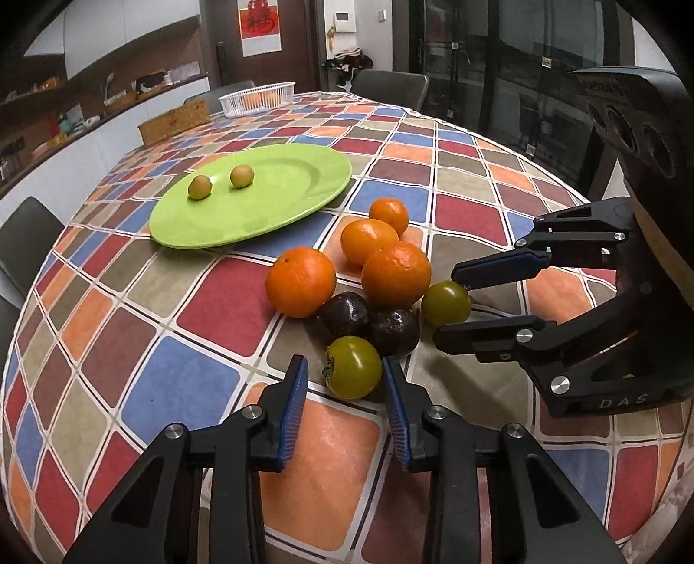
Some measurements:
The 3D distance between the green tomato near <352, 361> and the wicker box near <194, 114> comes to 96.4 cm.
The 3D distance between the white basket near <251, 100> and the green plate near <297, 177> comes to 59.4 cm.
For the green tomato near <352, 361>, the width is 2.5 cm.
